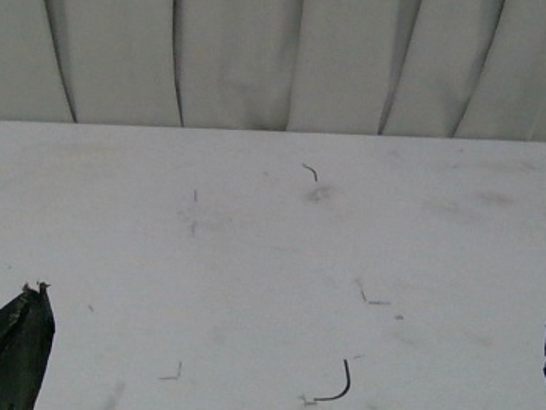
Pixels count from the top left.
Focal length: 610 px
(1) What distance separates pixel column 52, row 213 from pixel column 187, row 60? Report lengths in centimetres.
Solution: Approx. 21.3 cm.
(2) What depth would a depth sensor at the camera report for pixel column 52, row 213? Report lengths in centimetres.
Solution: Approx. 54.5 cm.
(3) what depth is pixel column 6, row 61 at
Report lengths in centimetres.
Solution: Approx. 62.0 cm.
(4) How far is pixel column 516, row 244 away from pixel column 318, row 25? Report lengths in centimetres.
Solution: Approx. 27.7 cm.
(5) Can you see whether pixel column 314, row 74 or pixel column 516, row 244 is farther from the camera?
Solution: Pixel column 314, row 74.
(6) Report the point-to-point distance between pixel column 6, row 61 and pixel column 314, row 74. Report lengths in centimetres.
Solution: Approx. 32.6 cm.
